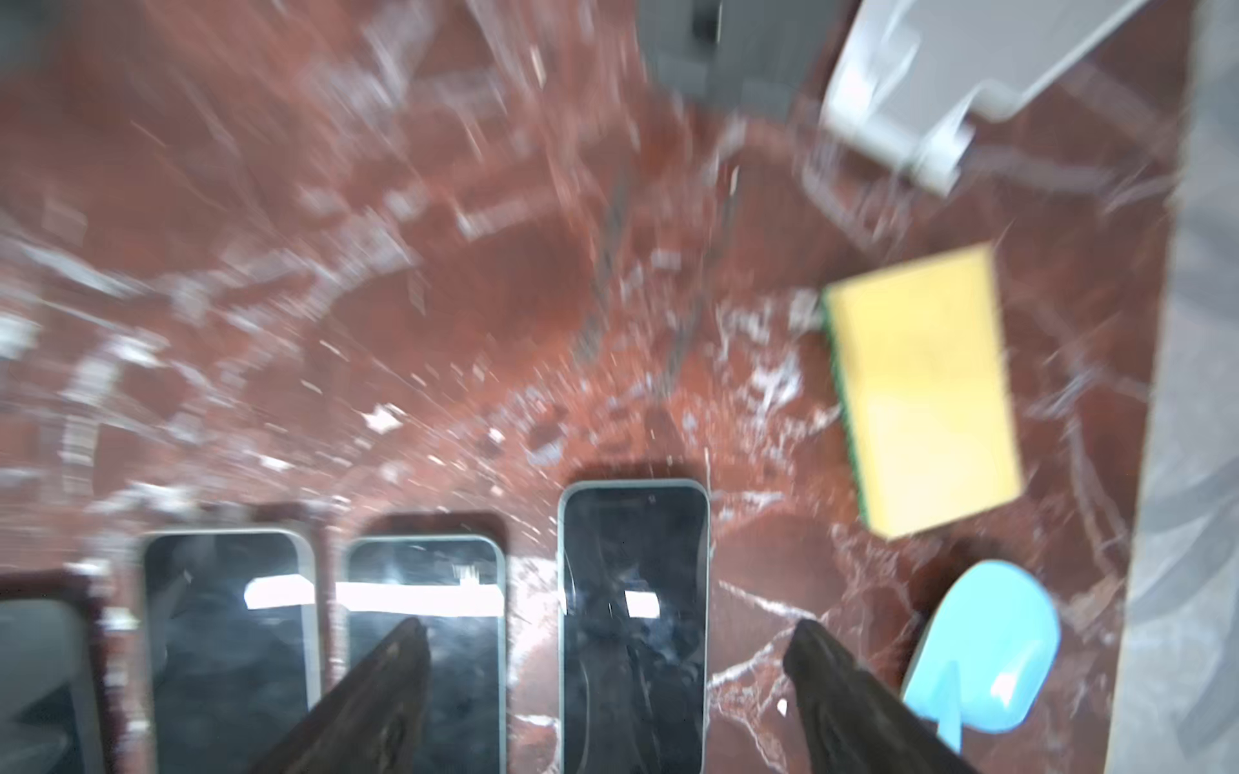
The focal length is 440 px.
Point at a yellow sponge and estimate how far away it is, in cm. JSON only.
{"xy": [914, 326], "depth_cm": 20.0}
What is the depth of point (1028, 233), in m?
0.226
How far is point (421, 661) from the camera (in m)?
0.092
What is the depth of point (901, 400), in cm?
20.2
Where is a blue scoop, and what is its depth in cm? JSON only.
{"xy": [983, 659], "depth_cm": 22.4}
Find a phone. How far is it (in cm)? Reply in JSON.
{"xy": [634, 527], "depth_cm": 21.5}
